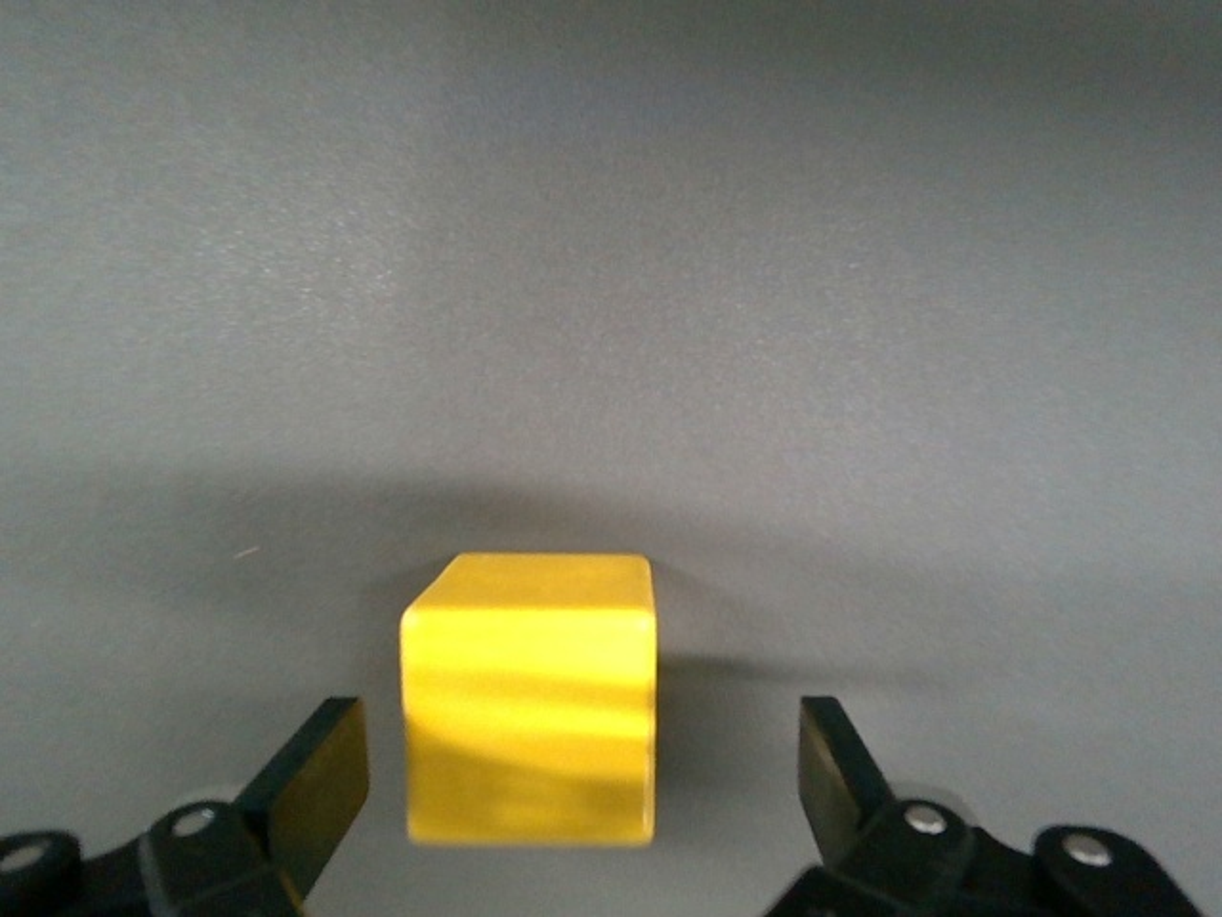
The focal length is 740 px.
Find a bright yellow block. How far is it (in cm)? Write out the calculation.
Pixel: (527, 648)
Edge pixels: (403, 699), (653, 699)
Size in pixels = 653 − 403 = 250 px
True size ≈ 4.7 cm
Depth = focal length × true size ÷ size in pixels = 740 × 4.7 ÷ 250 = 13.9 cm
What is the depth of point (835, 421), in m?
0.189
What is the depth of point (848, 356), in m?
0.188
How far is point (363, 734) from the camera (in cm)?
15.1
